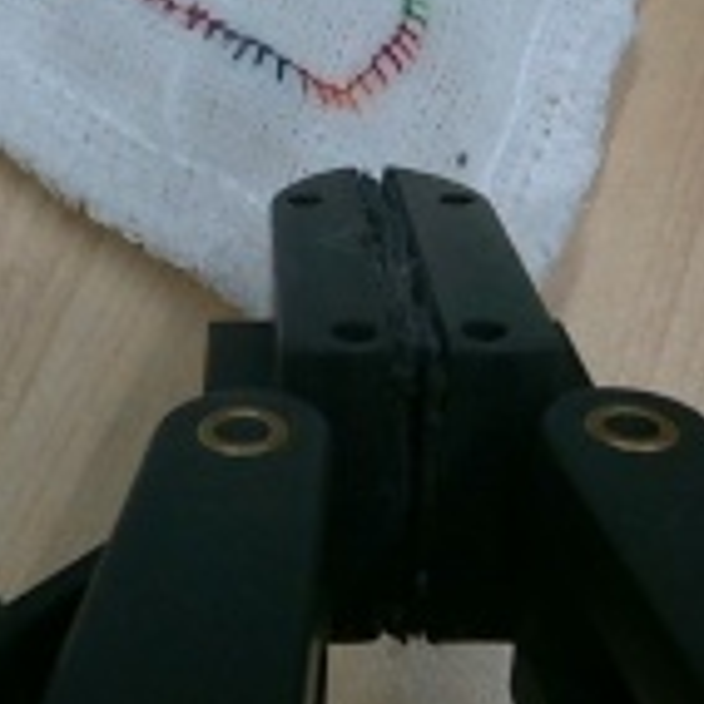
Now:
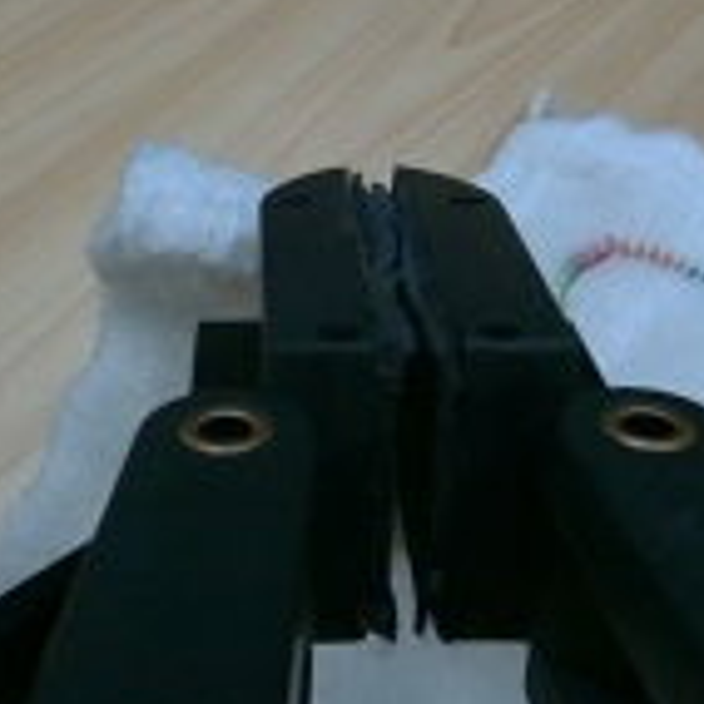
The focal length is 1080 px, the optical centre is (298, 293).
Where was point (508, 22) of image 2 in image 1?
out of view
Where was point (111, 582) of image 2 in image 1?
on the gripper
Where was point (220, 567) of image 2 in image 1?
on the gripper
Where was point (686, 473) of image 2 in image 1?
on the gripper
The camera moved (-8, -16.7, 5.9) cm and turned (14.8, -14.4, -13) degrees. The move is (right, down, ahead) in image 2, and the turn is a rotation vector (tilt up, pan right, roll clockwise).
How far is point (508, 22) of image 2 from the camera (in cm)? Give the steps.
Same point in image 1: out of view, so can't triangulate
Depth by eye ≈ 24.7 cm
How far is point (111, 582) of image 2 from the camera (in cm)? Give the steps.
Same point in image 1: it moves with the camera, so can't triangulate
Depth by eye ≈ 6.1 cm
